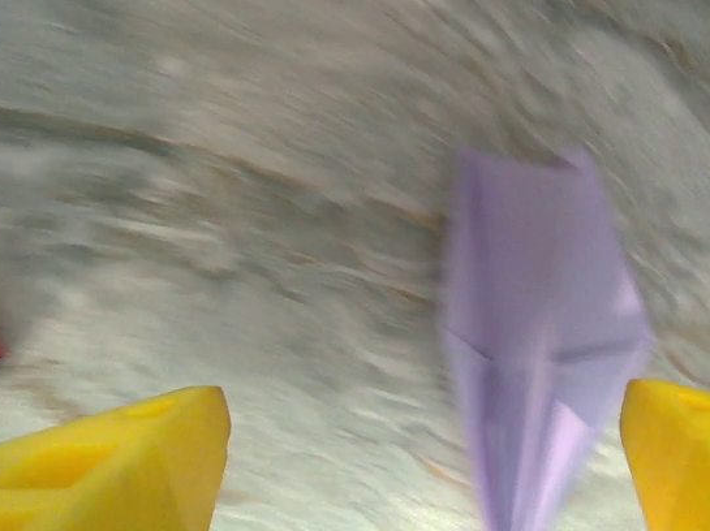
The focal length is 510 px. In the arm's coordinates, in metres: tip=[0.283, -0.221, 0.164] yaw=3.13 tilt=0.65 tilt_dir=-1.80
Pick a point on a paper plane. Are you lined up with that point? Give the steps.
Paper plane: at (545, 324)
Going straight down, the gripper lands at: (372, 352)
Gap right in the picture ~ 0.085 m
Gap up in the picture ~ 0.013 m
Picture right, in the arm's axes = (cos(yaw), sin(yaw)) = (cos(3.13), sin(3.13)) = (-1.000, 0.012)
Picture up, in the arm's axes = (-sin(yaw), cos(yaw)) = (-0.012, -1.000)
Move = gap right * picture right + gap up * picture up = 0.085 * (-1.000, 0.012) + 0.013 * (-0.012, -1.000) = (-0.085, -0.012) m
Target = tip + move = (0.283, -0.221) + (-0.085, -0.012) = (0.198, -0.233) m
Distance to move = sqrt((-0.085)**2 + (-0.012)**2) = 0.086 m
Lined up (within 0.02 m)? 0.086 >= 0.02, so no
